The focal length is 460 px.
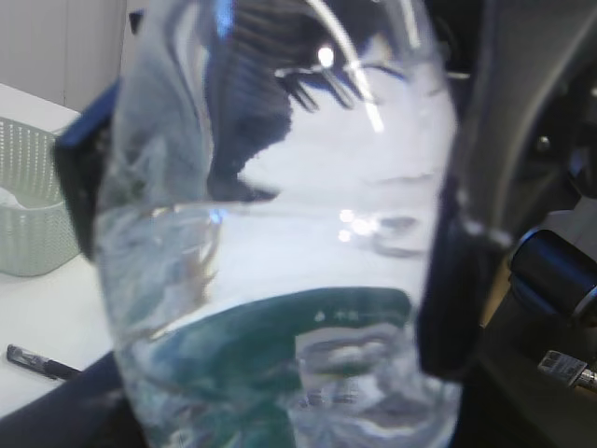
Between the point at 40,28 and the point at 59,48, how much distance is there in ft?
0.349

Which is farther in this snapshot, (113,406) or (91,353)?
(91,353)

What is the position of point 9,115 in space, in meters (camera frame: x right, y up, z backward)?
(-0.469, 0.152, -0.752)

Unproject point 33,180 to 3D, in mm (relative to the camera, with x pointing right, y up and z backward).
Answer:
(-325, 35, -567)

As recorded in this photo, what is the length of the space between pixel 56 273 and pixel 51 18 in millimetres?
1224

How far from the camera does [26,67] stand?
54.82 inches

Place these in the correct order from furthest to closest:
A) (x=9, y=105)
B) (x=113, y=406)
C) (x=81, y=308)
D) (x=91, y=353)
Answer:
(x=9, y=105), (x=81, y=308), (x=91, y=353), (x=113, y=406)

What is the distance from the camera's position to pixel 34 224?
0.425m

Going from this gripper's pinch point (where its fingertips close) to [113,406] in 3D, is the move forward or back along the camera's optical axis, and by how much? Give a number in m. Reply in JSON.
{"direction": "back", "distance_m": 0.048}

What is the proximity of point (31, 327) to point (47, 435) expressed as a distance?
0.422 m

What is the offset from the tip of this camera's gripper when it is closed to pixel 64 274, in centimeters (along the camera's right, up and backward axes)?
(-24.9, -3.7, -36.7)

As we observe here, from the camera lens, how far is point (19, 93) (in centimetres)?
82.8

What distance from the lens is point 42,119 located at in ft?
2.528

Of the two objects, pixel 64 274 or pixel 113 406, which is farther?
pixel 64 274

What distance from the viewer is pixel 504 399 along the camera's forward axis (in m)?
0.074

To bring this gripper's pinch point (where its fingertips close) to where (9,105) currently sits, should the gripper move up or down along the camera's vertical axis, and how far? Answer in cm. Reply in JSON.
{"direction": "up", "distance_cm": 20.7}

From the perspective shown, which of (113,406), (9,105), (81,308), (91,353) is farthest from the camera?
(9,105)

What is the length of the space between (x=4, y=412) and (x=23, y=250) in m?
0.151

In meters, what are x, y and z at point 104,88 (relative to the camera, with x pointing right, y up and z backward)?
(-0.743, 0.464, -1.775)

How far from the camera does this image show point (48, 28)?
140.8 centimetres

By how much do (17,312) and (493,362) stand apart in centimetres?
46.2

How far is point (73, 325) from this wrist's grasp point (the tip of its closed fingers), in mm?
390

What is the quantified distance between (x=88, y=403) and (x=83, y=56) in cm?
177.1

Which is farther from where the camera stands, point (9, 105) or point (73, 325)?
point (9, 105)

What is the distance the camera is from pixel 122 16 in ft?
5.571

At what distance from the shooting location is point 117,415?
7.1 cm

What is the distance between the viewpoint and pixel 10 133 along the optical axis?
0.554 meters
